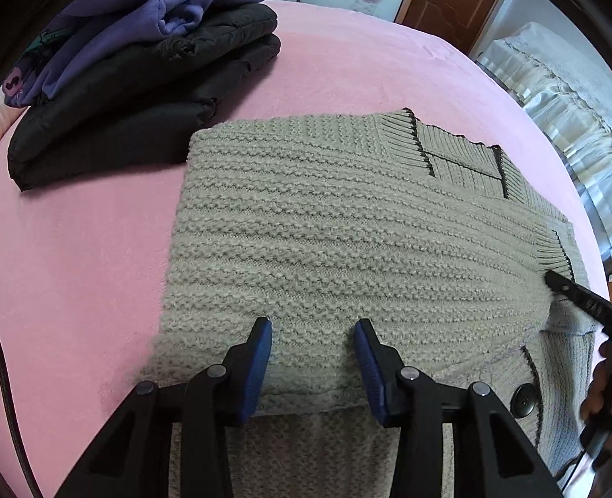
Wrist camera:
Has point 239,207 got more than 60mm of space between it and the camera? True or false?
true
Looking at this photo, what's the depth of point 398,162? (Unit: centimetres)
18.4cm
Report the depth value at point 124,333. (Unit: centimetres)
10.9cm
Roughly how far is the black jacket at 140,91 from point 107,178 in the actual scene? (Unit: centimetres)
7.6cm
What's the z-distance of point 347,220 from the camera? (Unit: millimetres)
133mm
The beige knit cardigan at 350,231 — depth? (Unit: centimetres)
13.1cm
